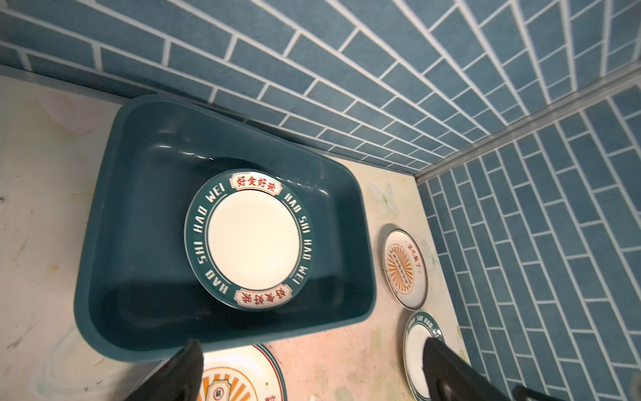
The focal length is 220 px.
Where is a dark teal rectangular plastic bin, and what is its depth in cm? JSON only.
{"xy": [143, 305], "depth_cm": 24.1}
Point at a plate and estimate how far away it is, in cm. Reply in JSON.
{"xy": [248, 224], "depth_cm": 31.7}
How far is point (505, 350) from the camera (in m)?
0.634
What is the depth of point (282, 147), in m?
0.335
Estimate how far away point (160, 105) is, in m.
0.243
